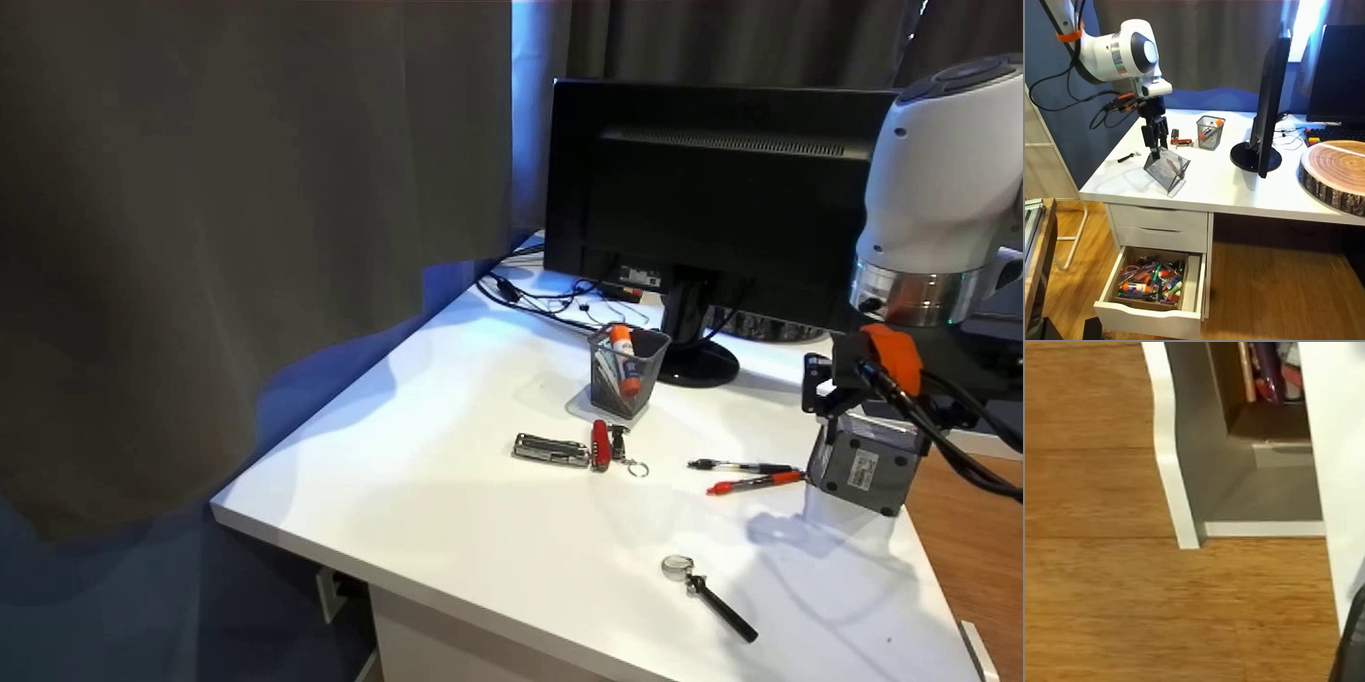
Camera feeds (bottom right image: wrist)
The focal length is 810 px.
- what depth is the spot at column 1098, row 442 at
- Depth: 122.9 centimetres.
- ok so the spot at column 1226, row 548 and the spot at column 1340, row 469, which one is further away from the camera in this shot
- That would be the spot at column 1226, row 548.
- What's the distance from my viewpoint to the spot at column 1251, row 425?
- Its depth is about 63.2 centimetres.
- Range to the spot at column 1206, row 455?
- The spot at column 1206, row 455 sits about 65.2 centimetres away.
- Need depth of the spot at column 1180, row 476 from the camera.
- 63.5 centimetres, roughly.
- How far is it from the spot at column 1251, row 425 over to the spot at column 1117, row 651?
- About 83.9 centimetres, straight-line.
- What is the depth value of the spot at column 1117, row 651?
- The spot at column 1117, row 651 sits about 139.8 centimetres away.
